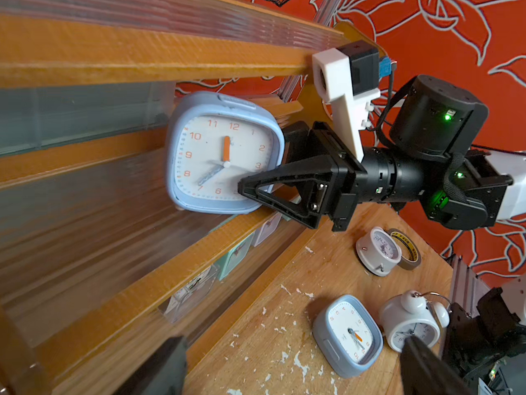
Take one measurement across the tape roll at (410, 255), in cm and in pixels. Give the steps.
Physical span ≈ 10.0 cm
Edges: (399, 230), (412, 269)
Span in pixels = sqrt((412 - 399)^2 + (269 - 230)^2) = 41 px
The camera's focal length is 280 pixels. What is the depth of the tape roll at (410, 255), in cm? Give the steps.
Depth = focal length * physical span / span in pixels = 280 * 10.0 / 41 = 68.3 cm
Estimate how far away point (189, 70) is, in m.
0.14
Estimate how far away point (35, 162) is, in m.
0.21
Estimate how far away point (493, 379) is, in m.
0.54
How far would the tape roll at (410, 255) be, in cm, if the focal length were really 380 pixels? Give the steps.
Depth = focal length * physical span / span in pixels = 380 * 10.0 / 41 = 92.7 cm
